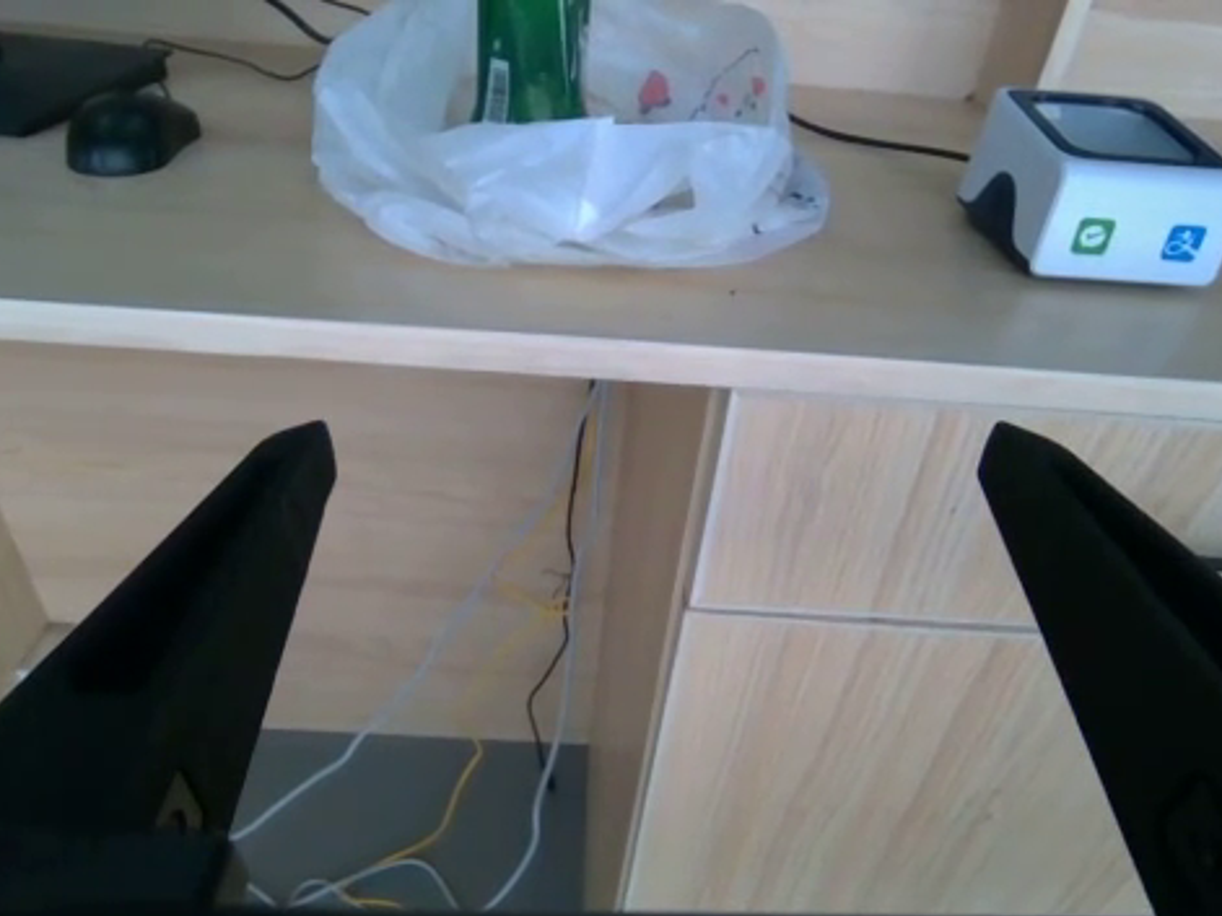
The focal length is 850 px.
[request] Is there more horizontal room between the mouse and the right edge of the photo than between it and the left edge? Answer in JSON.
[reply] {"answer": "yes"}
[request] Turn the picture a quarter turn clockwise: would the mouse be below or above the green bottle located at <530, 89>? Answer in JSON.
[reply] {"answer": "above"}
